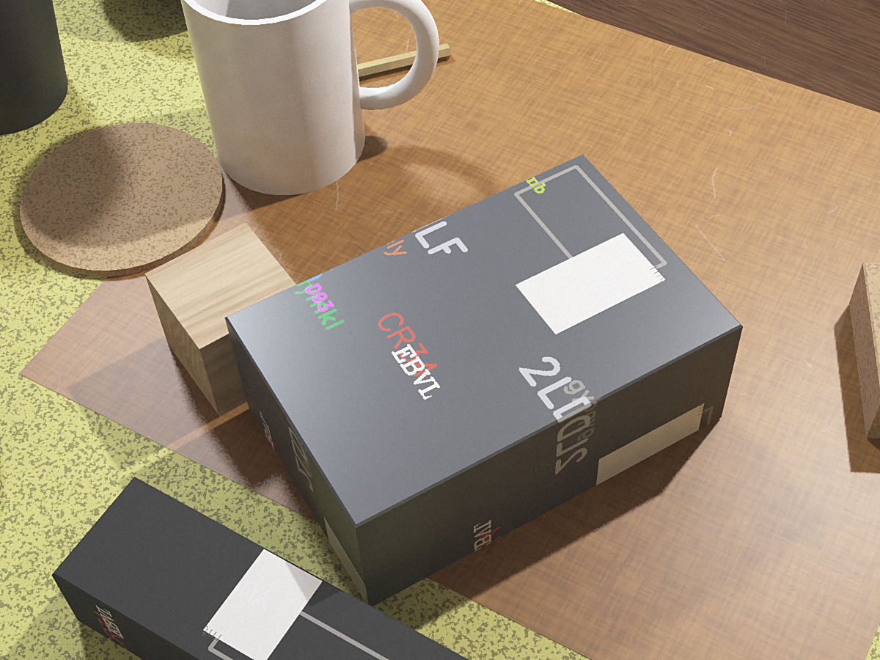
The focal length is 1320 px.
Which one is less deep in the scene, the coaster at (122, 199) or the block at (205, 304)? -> the block
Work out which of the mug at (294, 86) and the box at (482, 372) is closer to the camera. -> the box
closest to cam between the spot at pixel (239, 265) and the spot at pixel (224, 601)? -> the spot at pixel (224, 601)
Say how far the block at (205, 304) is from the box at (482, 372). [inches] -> 4.5 inches
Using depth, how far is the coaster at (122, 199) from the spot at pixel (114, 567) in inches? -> 8.1 inches
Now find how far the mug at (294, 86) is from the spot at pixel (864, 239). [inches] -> 10.0 inches
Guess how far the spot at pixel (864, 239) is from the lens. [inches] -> 22.5 inches
